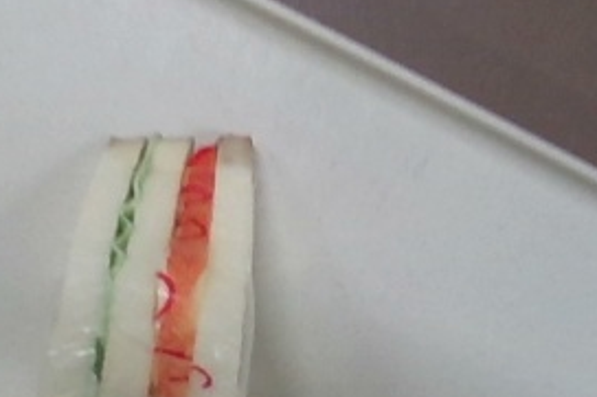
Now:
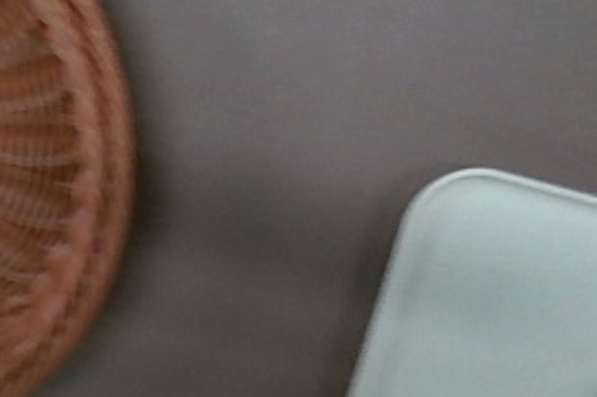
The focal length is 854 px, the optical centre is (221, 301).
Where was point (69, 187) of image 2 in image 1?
out of view
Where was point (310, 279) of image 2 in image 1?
out of view
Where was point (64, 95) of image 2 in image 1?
out of view
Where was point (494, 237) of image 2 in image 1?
out of view
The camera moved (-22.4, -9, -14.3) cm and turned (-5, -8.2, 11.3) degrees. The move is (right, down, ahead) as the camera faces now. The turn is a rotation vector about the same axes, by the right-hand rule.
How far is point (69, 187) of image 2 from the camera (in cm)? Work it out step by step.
In image 1: out of view, so can't triangulate
Depth: about 41.1 cm
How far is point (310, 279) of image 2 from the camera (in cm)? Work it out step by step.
In image 1: out of view, so can't triangulate
Depth: about 42.6 cm
